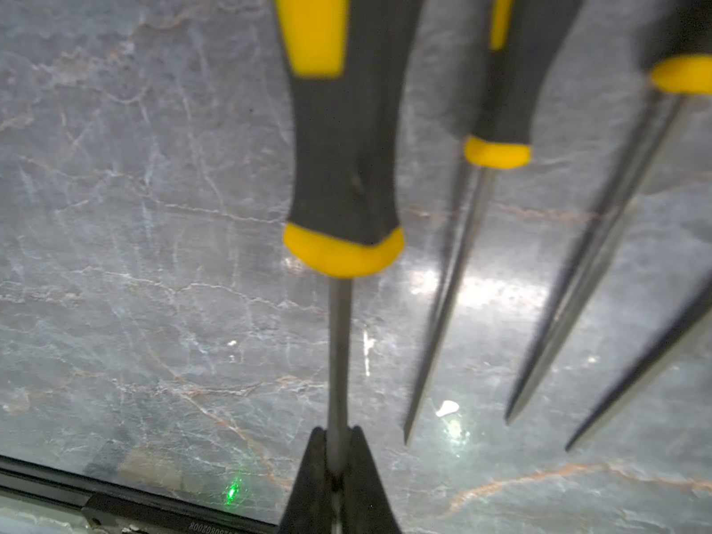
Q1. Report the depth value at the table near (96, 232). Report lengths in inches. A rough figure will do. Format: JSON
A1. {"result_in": 4}

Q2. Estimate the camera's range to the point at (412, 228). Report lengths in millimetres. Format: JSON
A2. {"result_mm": 98}

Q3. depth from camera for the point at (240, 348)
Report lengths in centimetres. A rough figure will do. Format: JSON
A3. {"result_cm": 13}

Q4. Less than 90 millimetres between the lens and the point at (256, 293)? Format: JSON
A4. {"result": false}

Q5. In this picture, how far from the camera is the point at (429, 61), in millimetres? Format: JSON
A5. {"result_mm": 78}

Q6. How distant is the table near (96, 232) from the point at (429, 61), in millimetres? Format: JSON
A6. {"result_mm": 130}

